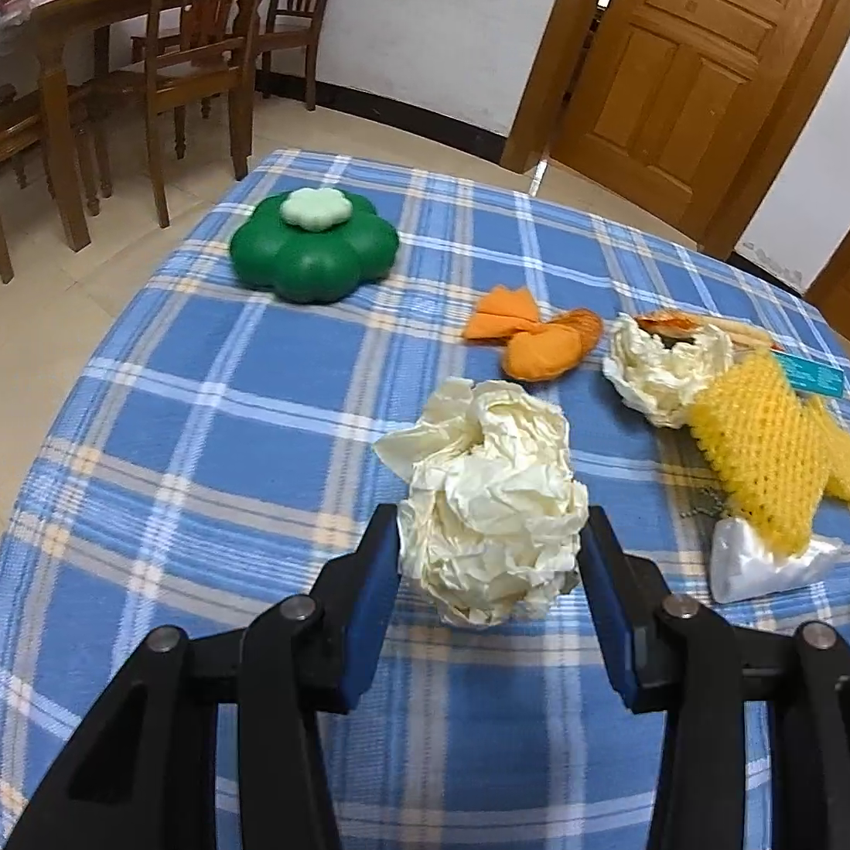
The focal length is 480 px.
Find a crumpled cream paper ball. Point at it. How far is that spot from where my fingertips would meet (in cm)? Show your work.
Where the fingertips would meet: at (495, 519), depth ≈ 13.1 cm
Crumpled cream paper ball: at (494, 496), depth ≈ 10.1 cm
Ahead = object depth - fingertip depth = 10.1 - 13.1 = -3.0 cm
Right of the fingertips ≈ 0.0 cm
Down from the fingertips ≈ -1.3 cm
Distance = √(ahead² + right² + down²) = √((-3.0)² + 0.0² + (-1.3)²) = 3.3 cm
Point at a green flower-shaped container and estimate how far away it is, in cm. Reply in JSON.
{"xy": [312, 247], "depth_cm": 22.1}
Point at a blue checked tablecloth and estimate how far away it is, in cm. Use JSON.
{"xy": [192, 442], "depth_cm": 16.5}
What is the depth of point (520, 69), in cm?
150.5
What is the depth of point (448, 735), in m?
0.125
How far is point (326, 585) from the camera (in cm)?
8.3
